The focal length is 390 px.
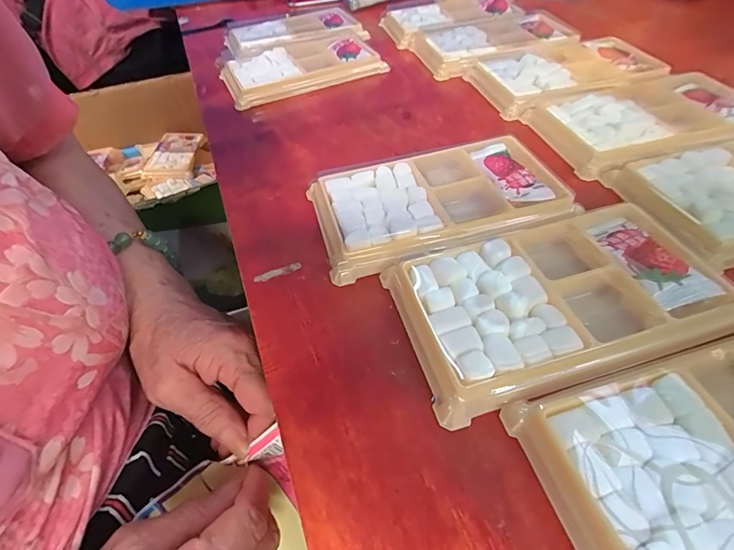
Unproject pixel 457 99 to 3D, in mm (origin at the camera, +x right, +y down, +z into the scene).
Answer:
(73, -141, 313)

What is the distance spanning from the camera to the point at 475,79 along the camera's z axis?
32.1cm

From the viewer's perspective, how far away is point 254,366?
0.728ft

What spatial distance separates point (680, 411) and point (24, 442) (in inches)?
10.10

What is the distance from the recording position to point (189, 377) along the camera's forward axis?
0.22 meters

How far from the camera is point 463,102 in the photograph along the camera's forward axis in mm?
310

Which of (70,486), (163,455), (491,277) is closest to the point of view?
(491,277)

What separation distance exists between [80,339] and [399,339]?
0.518 ft

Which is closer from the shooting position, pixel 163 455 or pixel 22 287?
pixel 22 287

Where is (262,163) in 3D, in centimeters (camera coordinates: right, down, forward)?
(-7.2, -7.7, 26.8)

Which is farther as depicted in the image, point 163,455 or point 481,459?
point 163,455

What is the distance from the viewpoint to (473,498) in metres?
0.13

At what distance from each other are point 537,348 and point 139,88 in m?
0.79

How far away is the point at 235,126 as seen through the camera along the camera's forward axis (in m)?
0.30

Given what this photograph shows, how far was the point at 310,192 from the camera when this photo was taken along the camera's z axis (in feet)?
0.78

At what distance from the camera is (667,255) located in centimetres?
17.4

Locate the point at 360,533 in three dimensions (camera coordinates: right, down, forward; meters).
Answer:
(-0.002, 0.083, 0.125)

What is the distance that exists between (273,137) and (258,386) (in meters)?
0.18

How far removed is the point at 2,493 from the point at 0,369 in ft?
0.16

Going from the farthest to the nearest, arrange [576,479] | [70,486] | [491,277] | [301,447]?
[70,486] > [491,277] > [301,447] > [576,479]

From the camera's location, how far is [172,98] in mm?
703

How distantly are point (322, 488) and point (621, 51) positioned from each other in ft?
1.29
